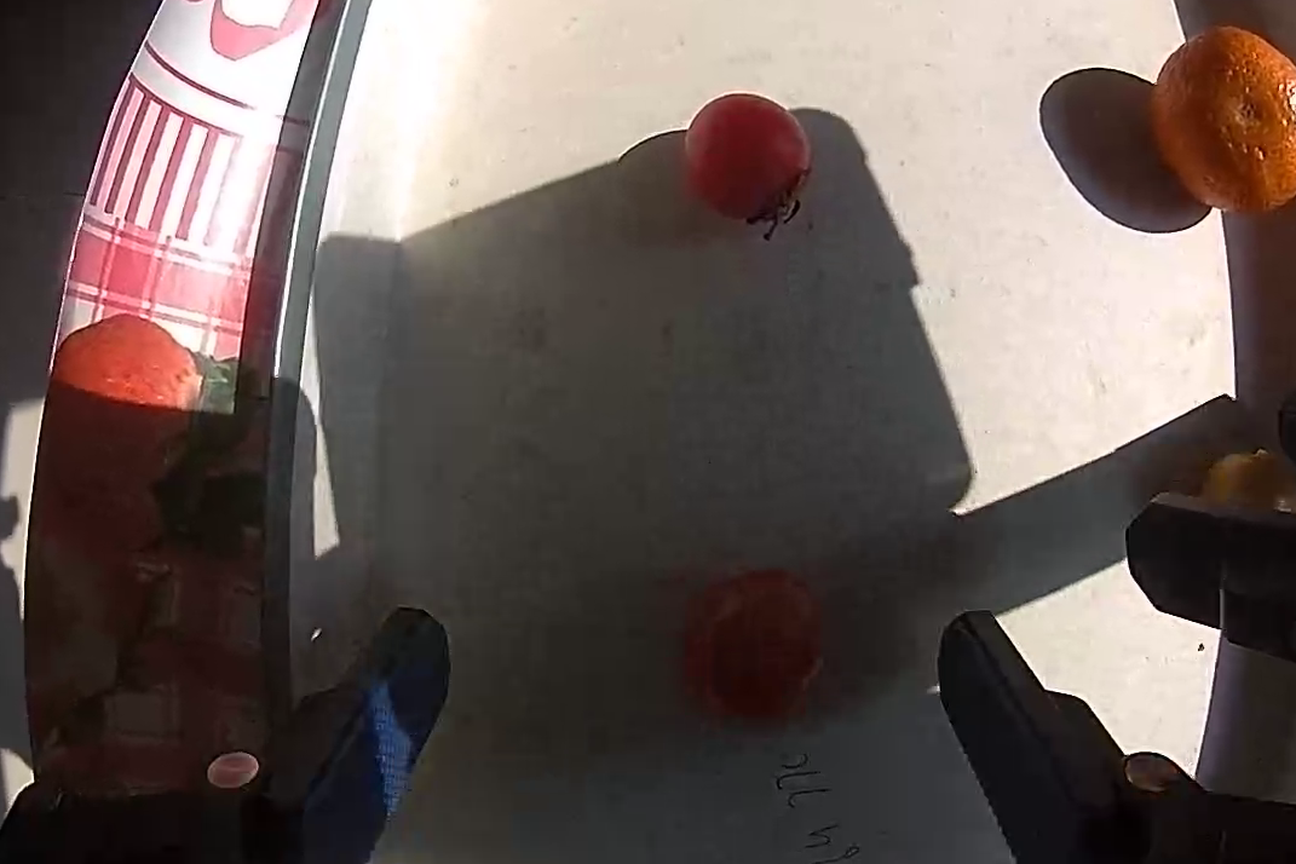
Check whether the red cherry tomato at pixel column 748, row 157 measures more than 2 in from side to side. No
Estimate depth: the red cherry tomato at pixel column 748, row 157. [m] 0.116 m or so.
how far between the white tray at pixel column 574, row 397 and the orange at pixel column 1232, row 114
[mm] My estimate is 136 mm.
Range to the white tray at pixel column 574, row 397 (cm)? Approximately 13.4 cm.
